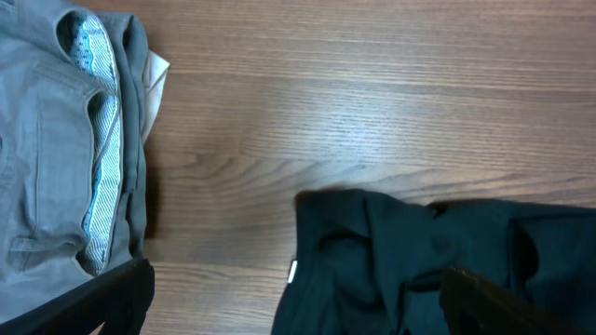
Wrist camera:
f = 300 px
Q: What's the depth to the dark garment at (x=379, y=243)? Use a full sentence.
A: The camera depth at the dark garment at (x=379, y=243) is 11.3 inches.
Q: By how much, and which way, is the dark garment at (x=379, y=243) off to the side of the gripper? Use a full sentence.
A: The lateral move that lines the hand up with the dark garment at (x=379, y=243) is 3.0 inches to the right.
